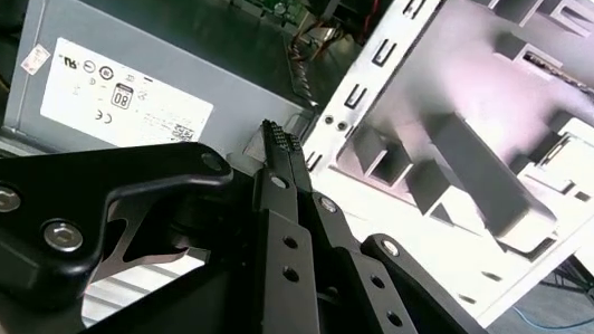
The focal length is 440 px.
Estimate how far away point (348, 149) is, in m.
0.398
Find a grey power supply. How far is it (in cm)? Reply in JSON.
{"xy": [134, 58], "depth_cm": 20.6}
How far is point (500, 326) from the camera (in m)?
1.758
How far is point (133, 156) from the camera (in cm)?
10.2
